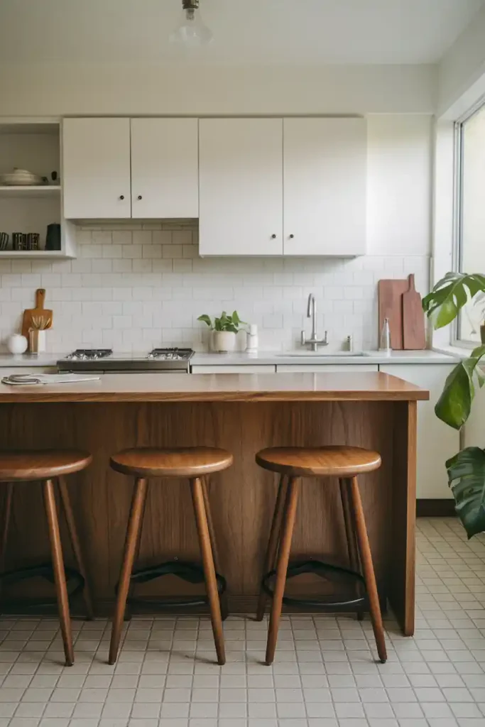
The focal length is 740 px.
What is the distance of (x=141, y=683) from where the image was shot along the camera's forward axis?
2.49 meters

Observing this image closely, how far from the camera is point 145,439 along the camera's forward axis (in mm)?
2967

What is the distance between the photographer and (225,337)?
197 inches

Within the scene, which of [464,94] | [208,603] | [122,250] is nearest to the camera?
[208,603]

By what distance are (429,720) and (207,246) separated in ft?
10.6

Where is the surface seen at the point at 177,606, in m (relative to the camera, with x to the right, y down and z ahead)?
(-0.24, 0.92, 2.79)

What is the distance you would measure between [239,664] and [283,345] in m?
2.87

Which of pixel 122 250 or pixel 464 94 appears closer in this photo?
pixel 464 94

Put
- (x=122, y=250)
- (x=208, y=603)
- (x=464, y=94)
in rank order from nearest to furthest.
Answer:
1. (x=208, y=603)
2. (x=464, y=94)
3. (x=122, y=250)

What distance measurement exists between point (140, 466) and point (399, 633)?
1231mm

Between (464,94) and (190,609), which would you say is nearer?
(190,609)

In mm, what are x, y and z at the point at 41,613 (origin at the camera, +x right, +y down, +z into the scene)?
(-822, 1021, 3016)

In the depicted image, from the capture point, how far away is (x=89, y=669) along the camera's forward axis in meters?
2.58

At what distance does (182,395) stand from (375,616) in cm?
104

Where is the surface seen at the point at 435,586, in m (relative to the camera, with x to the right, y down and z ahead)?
(0.87, 1.01, 3.34)

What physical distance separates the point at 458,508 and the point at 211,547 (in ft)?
3.23

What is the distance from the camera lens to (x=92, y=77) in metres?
4.79

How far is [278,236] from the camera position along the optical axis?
4809 millimetres

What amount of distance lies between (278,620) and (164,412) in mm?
910

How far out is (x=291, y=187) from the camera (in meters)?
4.79

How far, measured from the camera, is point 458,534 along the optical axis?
13.6 feet

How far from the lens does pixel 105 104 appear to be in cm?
478

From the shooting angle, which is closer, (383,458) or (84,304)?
(383,458)
